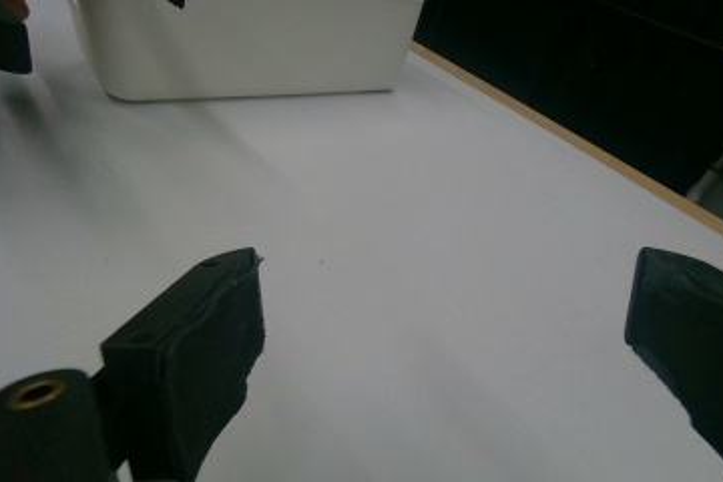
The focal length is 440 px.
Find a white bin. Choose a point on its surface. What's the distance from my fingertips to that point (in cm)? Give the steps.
Where the fingertips would meet: pixel (439, 266), depth ~ 11.2 cm
White bin: pixel (252, 47), depth ~ 33.3 cm
Ahead = object depth - fingertip depth = 33.3 - 11.2 = 22.1 cm
Right of the fingertips ~ -12.6 cm
Down from the fingertips ~ -15.5 cm
Straight-line distance = sqrt(ahead**2 + right**2 + down**2) = sqrt(22.1**2 + (-12.6)**2 + (-15.5)**2) = 29.8 cm
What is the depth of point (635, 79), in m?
1.524
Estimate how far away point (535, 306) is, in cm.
25.5
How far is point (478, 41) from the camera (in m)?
1.575
